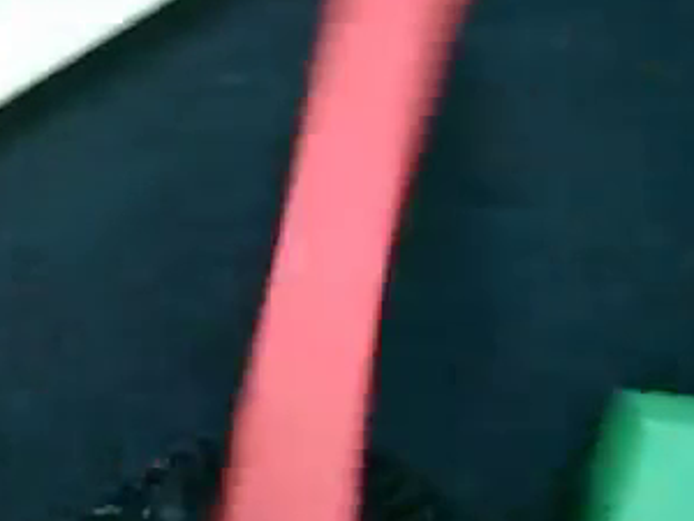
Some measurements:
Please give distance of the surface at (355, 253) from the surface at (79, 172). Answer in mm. 29 millimeters.
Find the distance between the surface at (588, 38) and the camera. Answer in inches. 4.2 inches.
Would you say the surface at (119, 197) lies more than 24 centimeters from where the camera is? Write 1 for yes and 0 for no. 0
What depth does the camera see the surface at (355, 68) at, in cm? 10.0 centimeters.
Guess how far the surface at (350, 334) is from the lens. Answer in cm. 10.0 centimeters.
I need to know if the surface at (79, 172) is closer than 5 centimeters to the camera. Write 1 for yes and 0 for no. 0
